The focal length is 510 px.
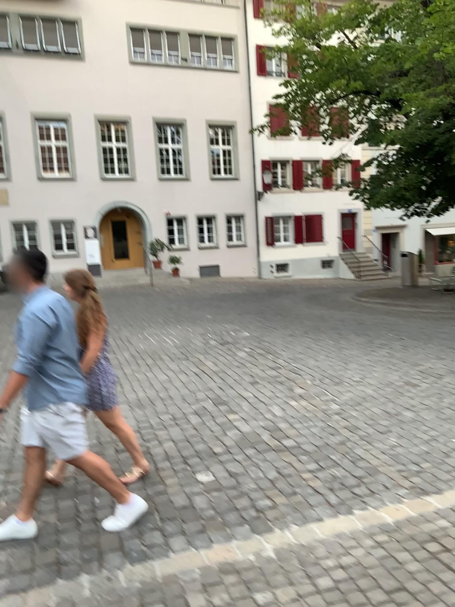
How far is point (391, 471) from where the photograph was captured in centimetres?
384

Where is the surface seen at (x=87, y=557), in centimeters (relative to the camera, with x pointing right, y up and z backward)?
(-82, -149, -295)

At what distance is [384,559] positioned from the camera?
112 inches

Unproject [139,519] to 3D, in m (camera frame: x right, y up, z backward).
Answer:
(-0.57, -1.41, -3.28)

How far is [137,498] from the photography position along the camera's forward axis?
3.49 m

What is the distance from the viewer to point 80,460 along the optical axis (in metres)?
3.17

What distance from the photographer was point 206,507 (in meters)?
3.44

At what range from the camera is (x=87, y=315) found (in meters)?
3.58

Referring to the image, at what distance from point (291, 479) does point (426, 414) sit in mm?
1858

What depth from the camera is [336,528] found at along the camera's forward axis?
3.15 meters

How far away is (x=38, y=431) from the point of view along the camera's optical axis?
306 centimetres

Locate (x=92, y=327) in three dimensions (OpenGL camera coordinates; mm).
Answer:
(-961, -180, -3576)

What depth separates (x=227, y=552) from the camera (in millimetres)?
2951

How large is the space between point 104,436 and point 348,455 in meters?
2.17

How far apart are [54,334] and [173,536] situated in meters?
1.44
